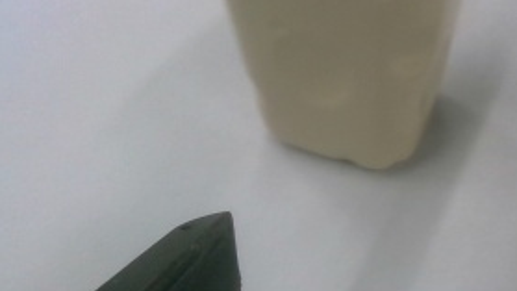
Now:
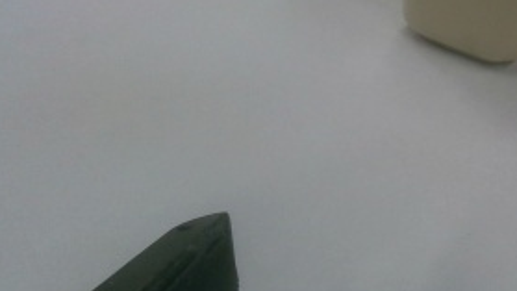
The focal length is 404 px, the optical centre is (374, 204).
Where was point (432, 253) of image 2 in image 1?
out of view
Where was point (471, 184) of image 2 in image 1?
out of view
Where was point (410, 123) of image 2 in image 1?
out of view
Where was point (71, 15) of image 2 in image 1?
out of view
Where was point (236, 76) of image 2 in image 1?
[69, 271]
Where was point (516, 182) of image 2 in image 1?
out of view
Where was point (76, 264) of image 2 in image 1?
out of view
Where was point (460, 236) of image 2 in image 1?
out of view
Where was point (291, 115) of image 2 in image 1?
out of view
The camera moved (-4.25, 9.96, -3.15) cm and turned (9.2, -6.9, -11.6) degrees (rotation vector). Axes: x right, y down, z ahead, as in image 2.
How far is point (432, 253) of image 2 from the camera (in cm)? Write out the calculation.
Same point in image 1: out of view, so can't triangulate
Estimated depth ≈ 15.1 cm
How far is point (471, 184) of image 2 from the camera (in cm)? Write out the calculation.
Same point in image 1: out of view, so can't triangulate
Estimated depth ≈ 17.4 cm
